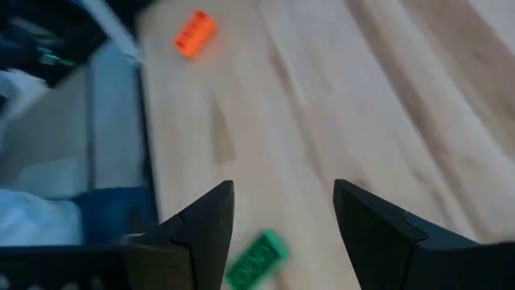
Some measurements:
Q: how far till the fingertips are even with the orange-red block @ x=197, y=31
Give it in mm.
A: Approximately 304 millimeters.
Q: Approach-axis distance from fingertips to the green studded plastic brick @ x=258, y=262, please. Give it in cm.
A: Approximately 9.5 centimeters.
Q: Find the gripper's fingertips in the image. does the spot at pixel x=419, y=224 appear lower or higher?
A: Lower.
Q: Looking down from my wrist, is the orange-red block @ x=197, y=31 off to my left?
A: Yes.
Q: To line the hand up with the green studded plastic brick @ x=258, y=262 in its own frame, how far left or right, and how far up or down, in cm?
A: Left by 1.5 centimeters, down by 13.3 centimeters.
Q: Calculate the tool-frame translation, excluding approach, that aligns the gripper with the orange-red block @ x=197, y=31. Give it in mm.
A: Left by 104 millimeters, up by 77 millimeters.
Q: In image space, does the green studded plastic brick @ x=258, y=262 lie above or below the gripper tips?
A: Below.
